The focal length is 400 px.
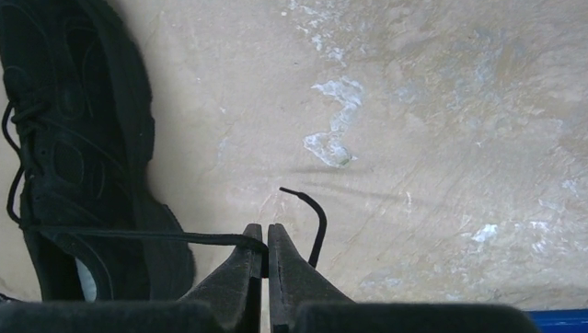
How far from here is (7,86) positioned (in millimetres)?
259

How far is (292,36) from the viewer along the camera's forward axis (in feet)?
0.848

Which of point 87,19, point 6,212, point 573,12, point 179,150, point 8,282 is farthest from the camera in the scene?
point 8,282

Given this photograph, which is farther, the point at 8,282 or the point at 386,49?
the point at 8,282

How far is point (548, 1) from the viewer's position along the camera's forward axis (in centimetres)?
21.2

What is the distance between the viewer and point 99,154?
0.263 metres

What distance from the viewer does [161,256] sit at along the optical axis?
1.003 feet

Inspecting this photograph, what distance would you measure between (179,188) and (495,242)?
0.761 ft

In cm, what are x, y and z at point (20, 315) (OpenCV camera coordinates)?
(-2.3, 1.3, 3.1)

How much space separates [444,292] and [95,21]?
30.2 centimetres

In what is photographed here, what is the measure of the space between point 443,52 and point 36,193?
0.264 meters

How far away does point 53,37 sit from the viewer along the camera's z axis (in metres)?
0.250

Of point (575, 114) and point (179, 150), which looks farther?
point (179, 150)

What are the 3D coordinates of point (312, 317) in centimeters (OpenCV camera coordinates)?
(0.2, 1.3, 3.4)

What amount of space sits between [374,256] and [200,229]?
5.63 inches

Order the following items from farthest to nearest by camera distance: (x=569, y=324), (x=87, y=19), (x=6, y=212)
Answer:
1. (x=6, y=212)
2. (x=87, y=19)
3. (x=569, y=324)

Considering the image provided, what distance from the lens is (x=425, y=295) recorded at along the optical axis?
27.9cm

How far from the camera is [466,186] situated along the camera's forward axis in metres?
0.250

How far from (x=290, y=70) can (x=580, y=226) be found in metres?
0.195

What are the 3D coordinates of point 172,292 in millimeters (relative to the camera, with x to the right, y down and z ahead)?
(-100, 103, 318)

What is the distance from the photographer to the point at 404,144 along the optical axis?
25.5 cm

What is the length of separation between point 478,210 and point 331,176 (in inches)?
3.70

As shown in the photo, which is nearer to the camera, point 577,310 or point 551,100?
point 551,100
